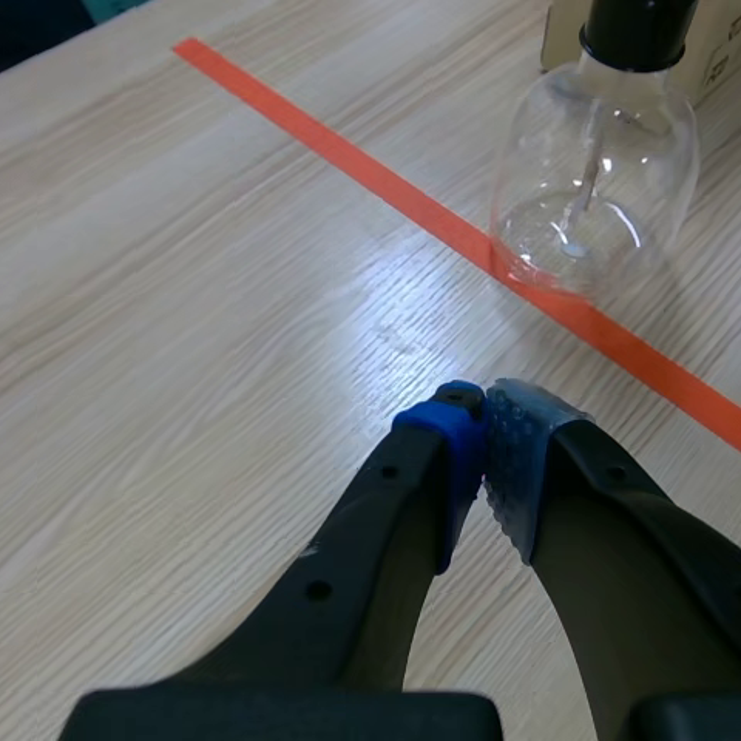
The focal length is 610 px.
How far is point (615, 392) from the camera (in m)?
0.29
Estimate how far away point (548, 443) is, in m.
0.09
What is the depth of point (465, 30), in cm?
42.2
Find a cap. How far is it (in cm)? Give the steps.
Pixel: (629, 34)
Endpoints: (581, 36), (684, 36)
Size in the image = 684 − 581 = 103 px
Real size ≈ 3.7 cm
Depth = focal length × real size ÷ size in the image = 610 × 3.7 ÷ 103 = 21.9 cm
